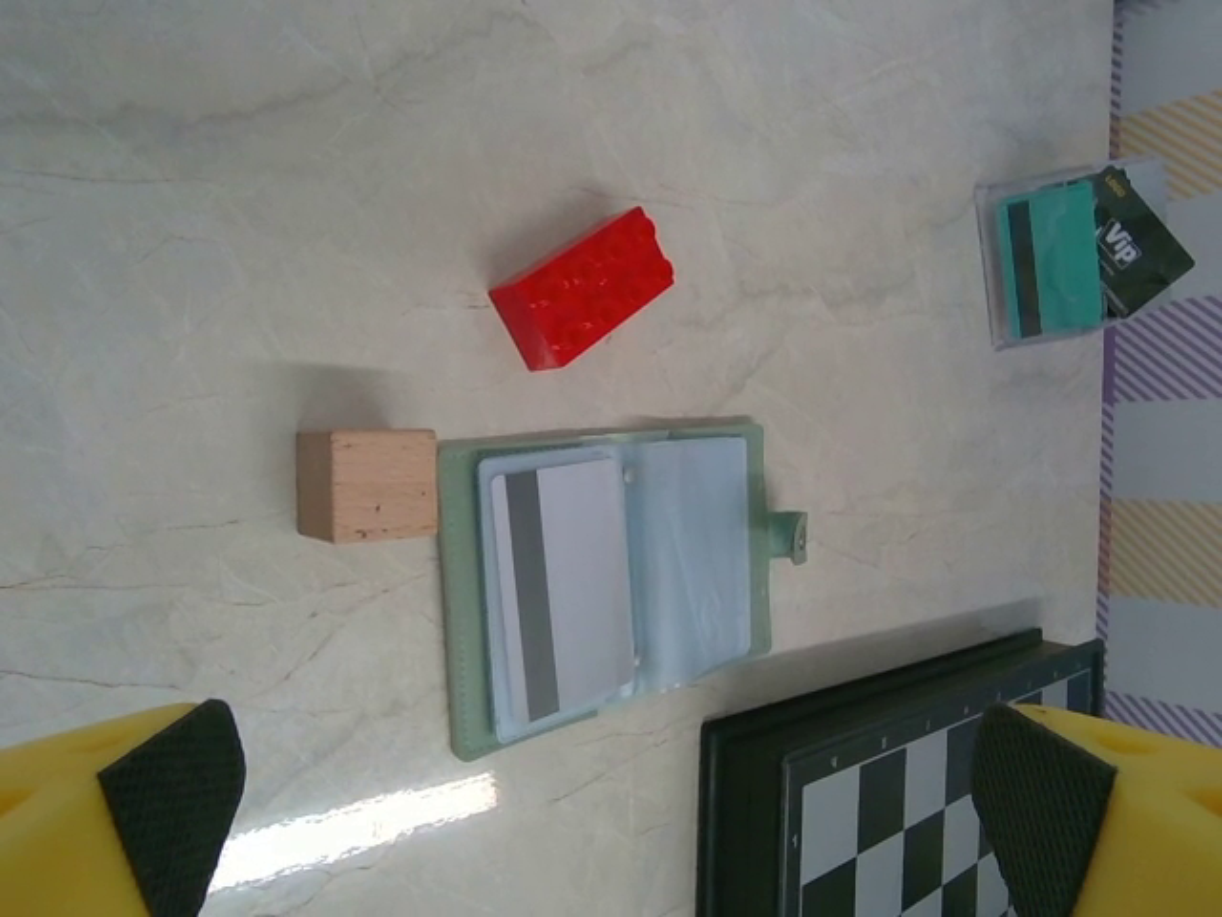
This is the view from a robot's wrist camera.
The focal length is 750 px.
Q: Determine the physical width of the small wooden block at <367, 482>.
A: ~3.8 centimetres.
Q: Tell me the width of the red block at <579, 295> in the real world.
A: ~3.0 centimetres.
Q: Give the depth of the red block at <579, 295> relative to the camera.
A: ~25.3 centimetres.
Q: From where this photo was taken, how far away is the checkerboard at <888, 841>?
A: ~34.3 centimetres.
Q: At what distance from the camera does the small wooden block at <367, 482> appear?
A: ~19.7 centimetres.
